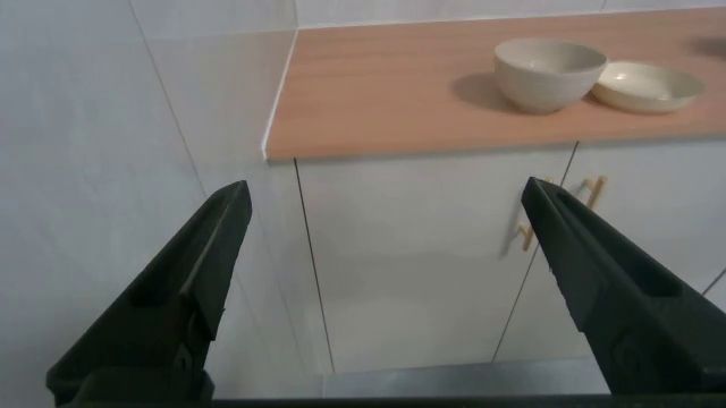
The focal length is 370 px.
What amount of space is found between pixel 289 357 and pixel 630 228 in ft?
2.00

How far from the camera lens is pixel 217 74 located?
1.054 feet

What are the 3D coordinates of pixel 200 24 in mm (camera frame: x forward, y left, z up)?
(294, 129, 145)

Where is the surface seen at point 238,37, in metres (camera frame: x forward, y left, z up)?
(0.396, 0.133, 0.181)

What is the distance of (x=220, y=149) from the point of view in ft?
1.05

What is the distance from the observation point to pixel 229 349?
321 millimetres

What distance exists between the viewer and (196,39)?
0.28 meters

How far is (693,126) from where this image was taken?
1.592 ft

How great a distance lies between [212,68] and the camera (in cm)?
31.3

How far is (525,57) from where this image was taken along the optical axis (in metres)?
0.55

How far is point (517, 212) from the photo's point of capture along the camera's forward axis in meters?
0.58

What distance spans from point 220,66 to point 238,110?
0.172ft

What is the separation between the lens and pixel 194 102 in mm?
273

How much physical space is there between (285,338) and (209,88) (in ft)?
1.21

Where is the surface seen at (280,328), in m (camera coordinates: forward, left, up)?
(0.511, 0.113, -0.168)
